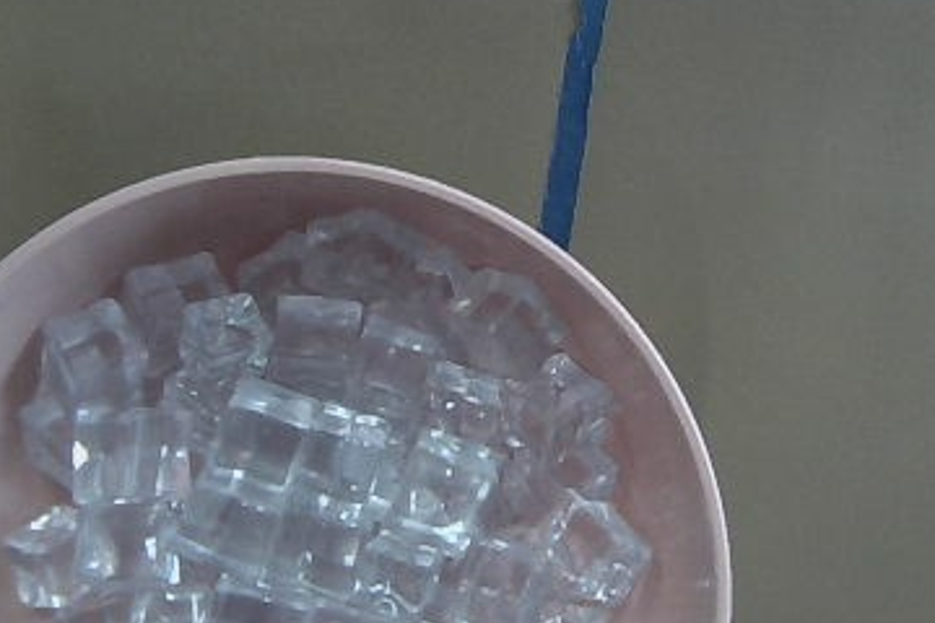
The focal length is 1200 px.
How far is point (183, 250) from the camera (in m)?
0.321
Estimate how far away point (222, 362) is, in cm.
31.5
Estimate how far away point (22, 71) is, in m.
0.371
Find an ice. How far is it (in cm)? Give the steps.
Position in the image: (40, 549)
Opposite edges: (40, 518), (46, 609)
Span in the image = sqrt((46 - 40)^2 + (609 - 518)^2) = 91 px
Actual span: about 2.4 cm
Distance = focal length * actual span / span in the image = 1200 * 2.4 / 91 = 31.6 cm
